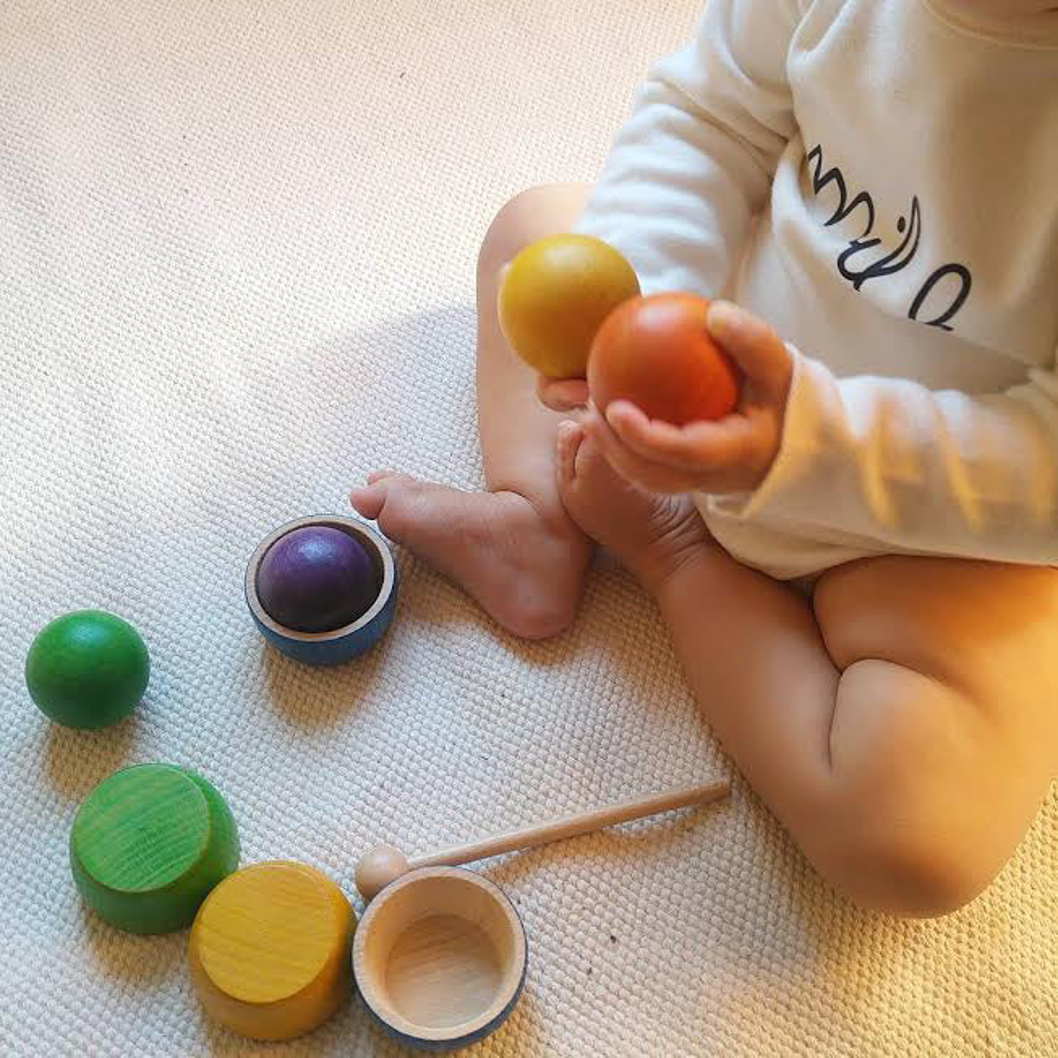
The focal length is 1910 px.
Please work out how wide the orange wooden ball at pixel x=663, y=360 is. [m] about 0.052 m
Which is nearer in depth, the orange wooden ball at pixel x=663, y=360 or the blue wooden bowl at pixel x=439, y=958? the orange wooden ball
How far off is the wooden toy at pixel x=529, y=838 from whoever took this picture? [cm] about 77.8 cm
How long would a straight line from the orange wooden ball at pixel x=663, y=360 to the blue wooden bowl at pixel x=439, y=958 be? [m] about 0.266 m
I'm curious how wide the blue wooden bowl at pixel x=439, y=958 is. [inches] about 2.8 in
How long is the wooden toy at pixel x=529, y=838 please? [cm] about 15.6 cm
